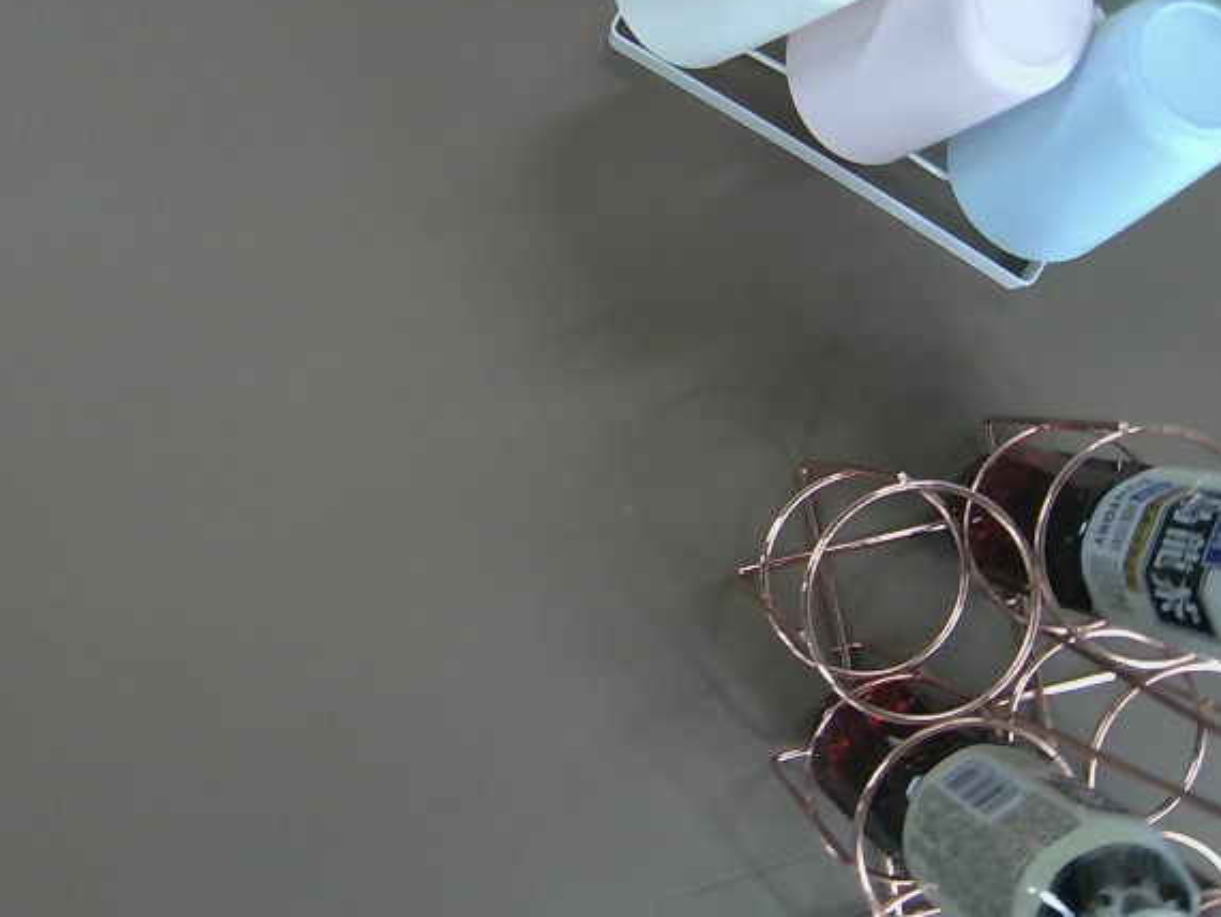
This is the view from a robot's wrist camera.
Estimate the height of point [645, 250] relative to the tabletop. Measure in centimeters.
0
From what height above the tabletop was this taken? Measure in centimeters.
46
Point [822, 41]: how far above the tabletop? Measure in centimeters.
11
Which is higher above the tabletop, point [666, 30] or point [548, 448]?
point [666, 30]
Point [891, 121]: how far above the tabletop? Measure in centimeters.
10
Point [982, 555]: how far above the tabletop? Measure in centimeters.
3
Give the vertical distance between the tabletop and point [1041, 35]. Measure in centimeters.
15
